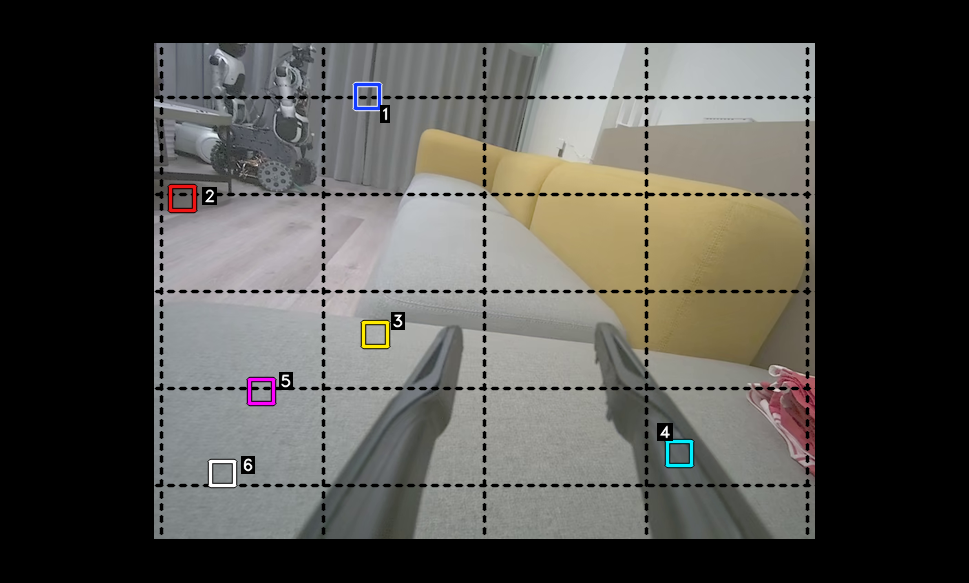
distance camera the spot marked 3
420 mm.

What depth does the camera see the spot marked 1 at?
3209 mm.

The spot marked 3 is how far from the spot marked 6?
209 mm.

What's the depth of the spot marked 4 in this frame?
57 mm.

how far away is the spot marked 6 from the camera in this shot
225 mm.

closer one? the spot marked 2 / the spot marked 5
The spot marked 5.

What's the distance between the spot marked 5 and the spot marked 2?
2169 mm.

